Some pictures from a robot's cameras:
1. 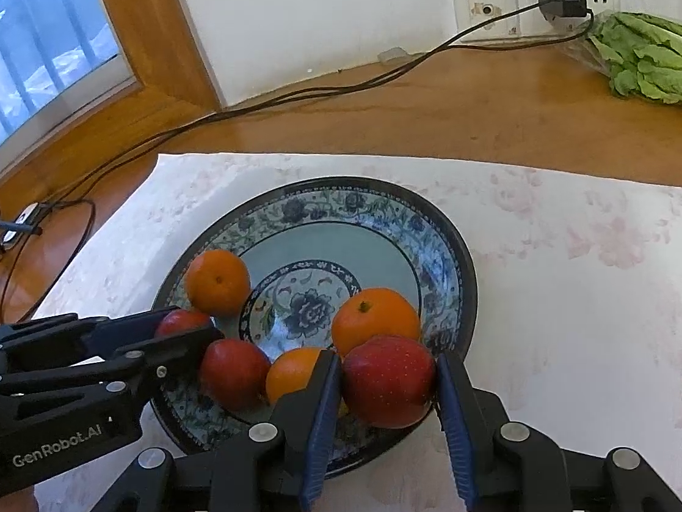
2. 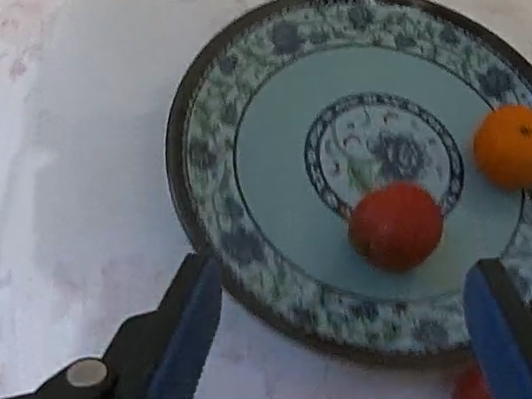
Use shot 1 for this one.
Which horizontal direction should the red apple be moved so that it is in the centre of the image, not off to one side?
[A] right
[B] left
[A] right
